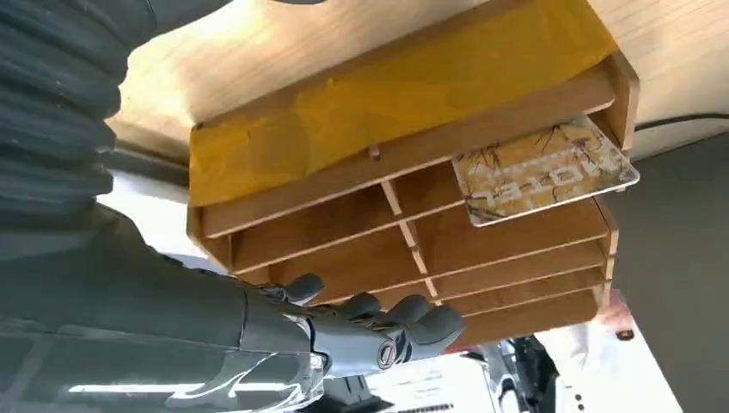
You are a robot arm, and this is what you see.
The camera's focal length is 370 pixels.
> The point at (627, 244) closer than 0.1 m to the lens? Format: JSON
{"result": false}
